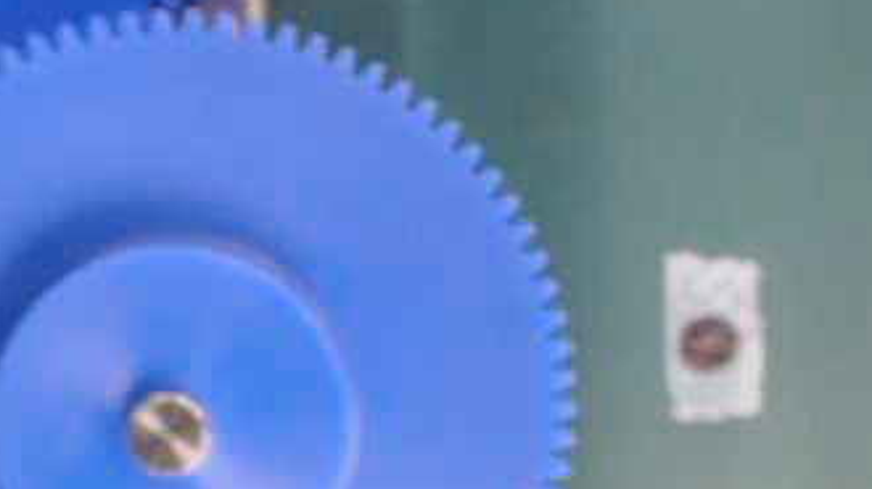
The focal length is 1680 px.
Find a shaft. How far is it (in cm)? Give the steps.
Location: (167, 426)
Edges: (170, 392), (170, 474)
Apparent span = 474 - 392 = 82 px
True span ≈ 1.2 cm
Depth = focal length · true span / apparent span = 1680 · 1.2 / 82 = 24.6 cm
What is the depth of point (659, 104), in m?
0.32
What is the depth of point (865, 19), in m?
0.31
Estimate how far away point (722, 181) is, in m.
0.32
